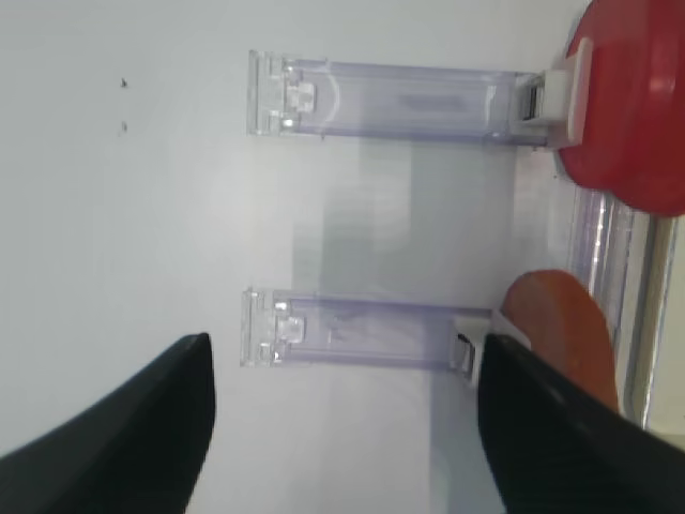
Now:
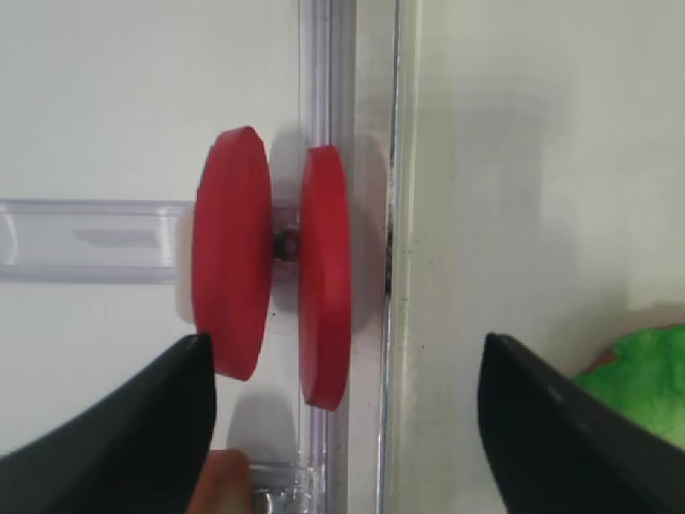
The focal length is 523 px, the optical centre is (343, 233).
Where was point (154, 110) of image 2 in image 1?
out of view
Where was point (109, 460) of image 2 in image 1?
on the gripper
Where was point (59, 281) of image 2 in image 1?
[375, 139]
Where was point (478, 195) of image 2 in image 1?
out of view
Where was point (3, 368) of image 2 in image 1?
[317, 215]
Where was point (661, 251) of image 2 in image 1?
out of view
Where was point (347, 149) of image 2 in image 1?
hidden
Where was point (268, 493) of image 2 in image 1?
hidden
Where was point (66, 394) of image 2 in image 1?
[369, 239]
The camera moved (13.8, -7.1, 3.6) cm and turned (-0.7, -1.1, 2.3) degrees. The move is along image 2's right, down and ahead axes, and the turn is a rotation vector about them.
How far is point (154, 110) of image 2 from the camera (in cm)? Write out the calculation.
Same point in image 1: out of view, so can't triangulate
Depth by eye ≈ 21.3 cm
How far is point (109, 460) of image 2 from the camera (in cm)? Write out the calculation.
Same point in image 1: it moves with the camera, so can't triangulate
Depth by eye ≈ 7.1 cm
